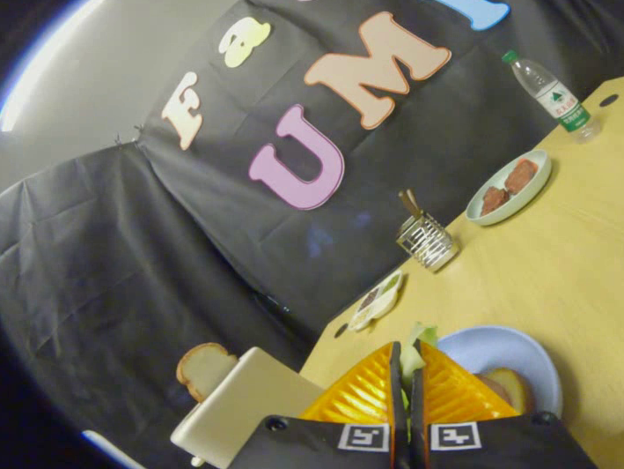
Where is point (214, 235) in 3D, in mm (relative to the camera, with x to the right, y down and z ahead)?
(-426, 7, 1193)

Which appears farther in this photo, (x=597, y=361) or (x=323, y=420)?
(x=597, y=361)

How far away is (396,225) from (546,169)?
1.754ft

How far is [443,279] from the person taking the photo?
45.5 centimetres

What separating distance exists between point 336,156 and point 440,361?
84.8 cm

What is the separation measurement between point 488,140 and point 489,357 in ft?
2.36

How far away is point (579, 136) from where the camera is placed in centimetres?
30.8

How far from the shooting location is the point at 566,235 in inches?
9.42

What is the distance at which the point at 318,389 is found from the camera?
35.0 centimetres

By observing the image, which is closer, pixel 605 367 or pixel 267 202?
pixel 605 367

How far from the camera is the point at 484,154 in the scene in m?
0.68

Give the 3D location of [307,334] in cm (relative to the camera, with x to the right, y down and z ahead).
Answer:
(-4.0, 44.9, 109.7)

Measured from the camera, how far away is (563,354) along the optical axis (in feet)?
0.45

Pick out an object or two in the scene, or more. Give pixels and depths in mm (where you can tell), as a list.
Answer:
- wooden table [588, 275]: 170 mm
- light blue plate [517, 350]: 166 mm
- metal wire holder [424, 238]
- leafy greens [413, 356]
- small dish [378, 300]
- cream toaster [245, 416]: 258 mm

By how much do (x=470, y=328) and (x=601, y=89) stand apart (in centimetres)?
86.8

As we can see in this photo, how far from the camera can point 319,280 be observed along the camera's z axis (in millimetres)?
1044

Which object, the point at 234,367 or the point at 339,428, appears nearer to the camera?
the point at 339,428

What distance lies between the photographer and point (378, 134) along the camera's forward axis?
2.636ft
